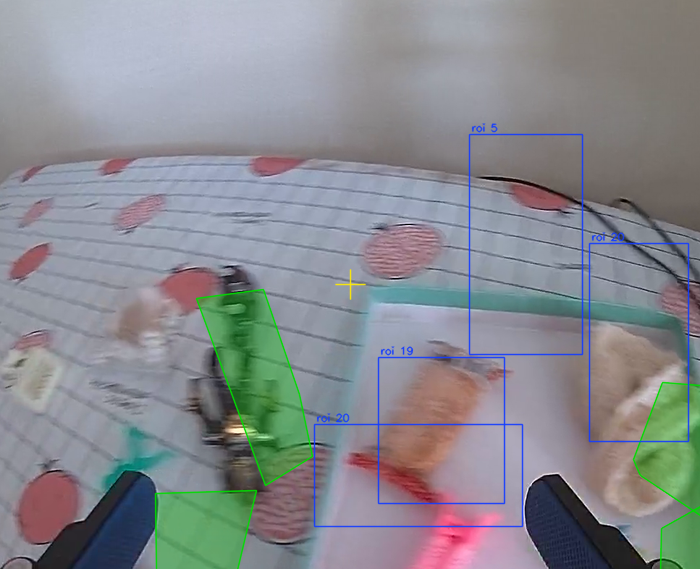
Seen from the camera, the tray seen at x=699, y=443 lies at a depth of 20.0 cm.
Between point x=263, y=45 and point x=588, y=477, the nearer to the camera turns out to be point x=588, y=477.
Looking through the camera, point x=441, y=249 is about 37.3 cm away.
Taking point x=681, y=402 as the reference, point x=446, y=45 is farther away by 20.9 cm.
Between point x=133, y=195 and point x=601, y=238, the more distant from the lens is point x=133, y=195.
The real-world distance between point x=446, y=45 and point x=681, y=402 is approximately 39.0 cm.
